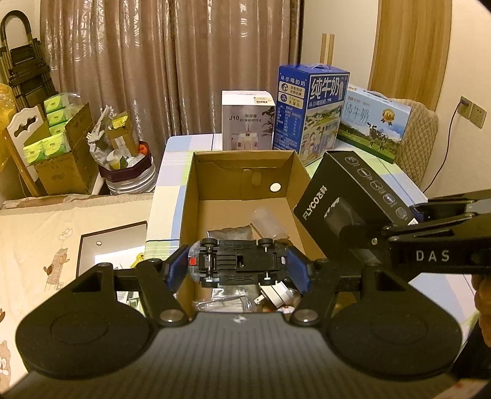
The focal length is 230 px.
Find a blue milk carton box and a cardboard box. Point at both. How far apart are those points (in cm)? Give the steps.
Blue milk carton box: pixel (311, 92), depth ≈ 48.2 cm
Cardboard box: pixel (248, 112), depth ≈ 54.5 cm
Offset across the image ≈ 15.1 cm
Depth offset = 54.5 - 48.2 = 6.3 cm
Straight-line distance = sqrt(offset across the image^2 + depth offset^2) = sqrt(15.1^2 + 6.3^2) = 16.4 cm
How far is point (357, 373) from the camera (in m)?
0.034
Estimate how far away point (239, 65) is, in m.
1.395
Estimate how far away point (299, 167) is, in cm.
44.0
